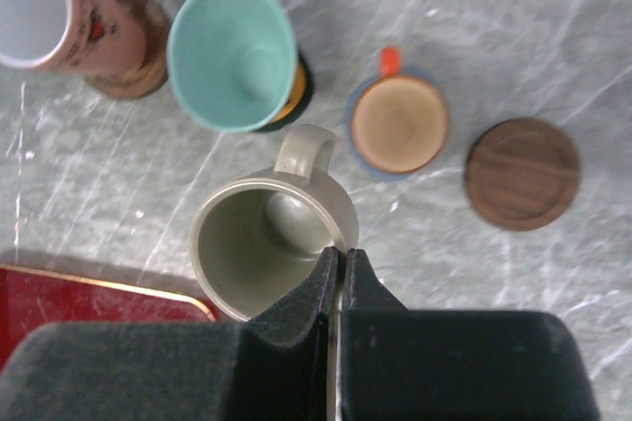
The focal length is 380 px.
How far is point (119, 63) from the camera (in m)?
0.281
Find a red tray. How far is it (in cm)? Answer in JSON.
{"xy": [32, 297], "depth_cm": 36.0}
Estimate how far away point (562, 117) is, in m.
0.297
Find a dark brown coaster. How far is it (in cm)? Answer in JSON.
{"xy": [523, 161], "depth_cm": 29.9}
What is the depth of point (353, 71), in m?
0.304
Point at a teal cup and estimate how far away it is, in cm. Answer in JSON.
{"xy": [241, 81], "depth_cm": 30.5}
